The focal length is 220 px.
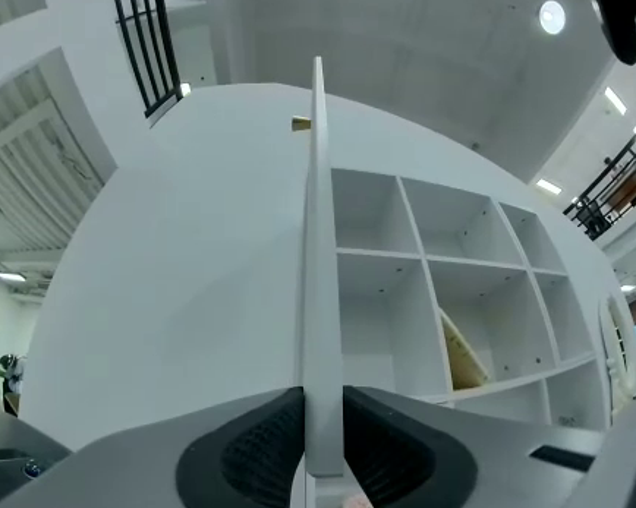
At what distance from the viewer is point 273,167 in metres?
1.09

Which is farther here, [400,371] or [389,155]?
[389,155]

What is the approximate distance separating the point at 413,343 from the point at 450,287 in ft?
0.86

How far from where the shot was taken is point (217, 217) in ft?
2.88

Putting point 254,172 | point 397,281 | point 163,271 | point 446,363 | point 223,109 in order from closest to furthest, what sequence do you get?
point 446,363
point 397,281
point 163,271
point 254,172
point 223,109

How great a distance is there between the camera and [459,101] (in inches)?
143.39

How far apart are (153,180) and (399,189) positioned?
119.8cm

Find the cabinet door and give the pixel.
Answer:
(317, 262)

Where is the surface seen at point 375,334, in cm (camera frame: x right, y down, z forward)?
(17.7, 24.2, 62.7)

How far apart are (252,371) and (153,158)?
1357 millimetres

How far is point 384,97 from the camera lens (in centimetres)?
392.6

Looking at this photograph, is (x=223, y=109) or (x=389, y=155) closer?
(x=389, y=155)

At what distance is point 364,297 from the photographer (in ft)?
2.27

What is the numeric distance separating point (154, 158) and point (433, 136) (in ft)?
6.38

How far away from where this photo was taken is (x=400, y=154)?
4.222ft

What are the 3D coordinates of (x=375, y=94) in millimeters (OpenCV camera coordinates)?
(1129, -3209, 3919)

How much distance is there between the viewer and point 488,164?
146.7cm

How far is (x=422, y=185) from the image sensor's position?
0.72 metres
